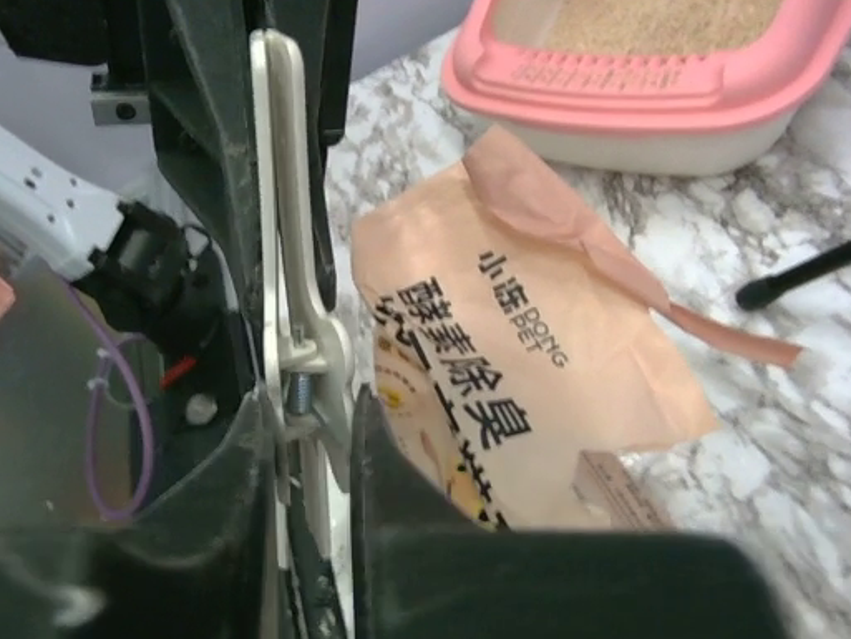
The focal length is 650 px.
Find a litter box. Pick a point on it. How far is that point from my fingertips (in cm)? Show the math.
Where the fingertips would meet: pixel (322, 410), depth ~ 14.9 cm
Litter box: pixel (689, 87), depth ~ 42.0 cm
Ahead = object depth - fingertip depth = 42.0 - 14.9 = 27.1 cm
Right of the fingertips ~ 22.7 cm
Down from the fingertips ~ -17.4 cm
Straight-line distance = sqrt(ahead**2 + right**2 + down**2) = sqrt(27.1**2 + 22.7**2 + (-17.4)**2) = 39.4 cm
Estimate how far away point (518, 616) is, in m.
0.03
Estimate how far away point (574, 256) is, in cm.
29.8
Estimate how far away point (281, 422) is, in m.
0.13
